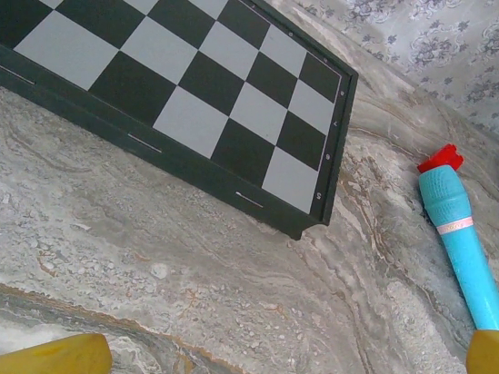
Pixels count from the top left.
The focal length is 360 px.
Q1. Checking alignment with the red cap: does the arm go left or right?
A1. Right

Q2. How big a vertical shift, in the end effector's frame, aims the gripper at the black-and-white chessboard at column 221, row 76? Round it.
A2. Up by 0.05 m

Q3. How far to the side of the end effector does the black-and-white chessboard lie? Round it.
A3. Left by 0.05 m

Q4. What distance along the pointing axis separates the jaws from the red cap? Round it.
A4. ~0.35 m

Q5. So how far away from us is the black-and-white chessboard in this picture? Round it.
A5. ~0.26 m

